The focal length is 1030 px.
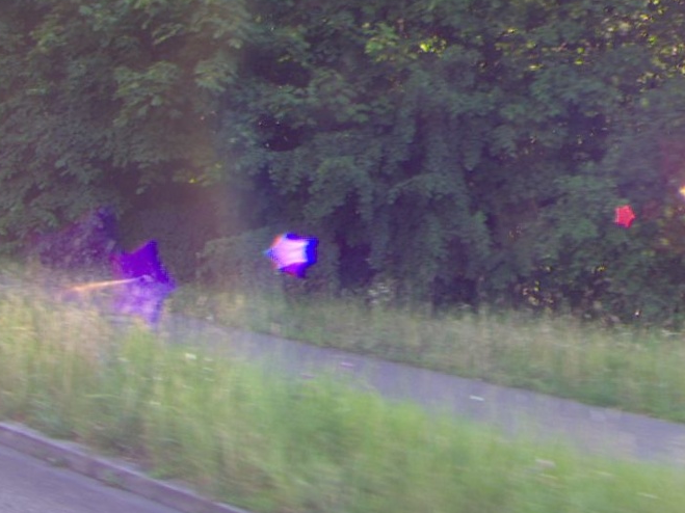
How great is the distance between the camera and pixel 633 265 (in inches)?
526

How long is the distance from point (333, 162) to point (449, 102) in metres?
1.93

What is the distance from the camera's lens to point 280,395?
6972 millimetres

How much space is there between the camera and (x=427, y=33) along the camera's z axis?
55.6 ft

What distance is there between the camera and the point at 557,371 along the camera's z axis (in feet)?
32.2

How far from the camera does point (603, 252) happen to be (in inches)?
552

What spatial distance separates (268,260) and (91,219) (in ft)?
10.9

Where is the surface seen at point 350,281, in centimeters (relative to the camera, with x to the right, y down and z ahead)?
(17, 36, 1532)

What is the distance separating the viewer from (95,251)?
16932mm

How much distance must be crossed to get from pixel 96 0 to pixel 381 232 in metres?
5.14

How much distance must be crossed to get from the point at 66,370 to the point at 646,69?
10614mm

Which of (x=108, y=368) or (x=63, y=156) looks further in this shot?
(x=63, y=156)

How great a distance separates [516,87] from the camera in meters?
15.7

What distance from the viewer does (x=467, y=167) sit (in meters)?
14.3

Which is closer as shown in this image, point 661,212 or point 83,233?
point 661,212

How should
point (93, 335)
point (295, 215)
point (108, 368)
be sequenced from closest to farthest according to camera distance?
point (108, 368)
point (93, 335)
point (295, 215)

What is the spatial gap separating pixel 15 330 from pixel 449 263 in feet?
28.5

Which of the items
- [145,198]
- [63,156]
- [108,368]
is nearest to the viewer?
[108,368]

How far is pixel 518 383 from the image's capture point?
950 centimetres

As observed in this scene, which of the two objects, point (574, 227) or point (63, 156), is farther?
point (63, 156)

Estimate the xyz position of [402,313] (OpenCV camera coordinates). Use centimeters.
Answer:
(82, 70, 1327)

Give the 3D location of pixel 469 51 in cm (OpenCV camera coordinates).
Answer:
(202, -309, 1592)

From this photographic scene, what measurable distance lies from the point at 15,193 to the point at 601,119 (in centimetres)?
938
